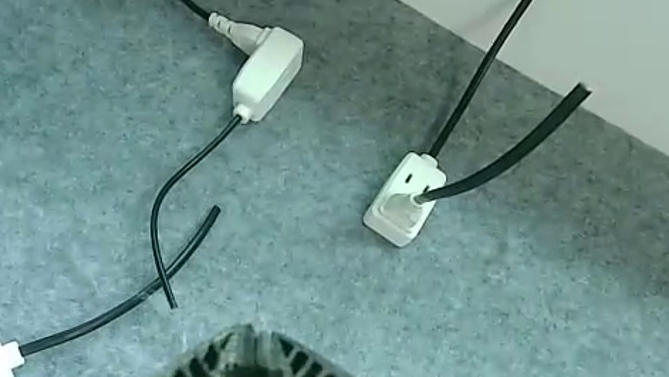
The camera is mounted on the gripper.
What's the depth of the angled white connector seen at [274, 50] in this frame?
35.8 cm or so.

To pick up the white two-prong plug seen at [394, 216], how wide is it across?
2.9 cm or so.

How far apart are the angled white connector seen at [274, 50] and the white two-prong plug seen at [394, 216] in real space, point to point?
They're about 11.4 cm apart.

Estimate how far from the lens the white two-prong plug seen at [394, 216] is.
Approximately 35.2 cm.

